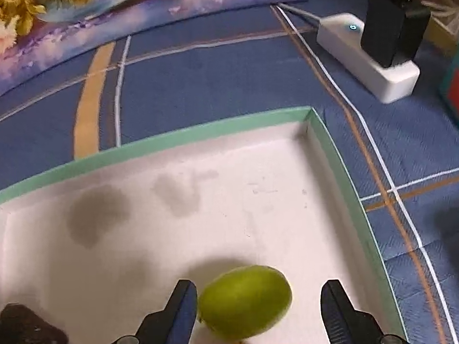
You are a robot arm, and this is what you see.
Which way would a fan aimed from the smooth green fruit near (246, 300) at the power strip push the air, right or left as seen by the camera?
(1) left
(2) right
Answer: 2
Sweeping your eyes left to right across the picture, which one do you see second, the smooth green fruit near (246, 300) or the power strip?
(1) the smooth green fruit
(2) the power strip
Answer: 2
To get the power strip sharp after focusing on the smooth green fruit near (246, 300), would the focus have to move farther out?
(1) no
(2) yes
Answer: 2
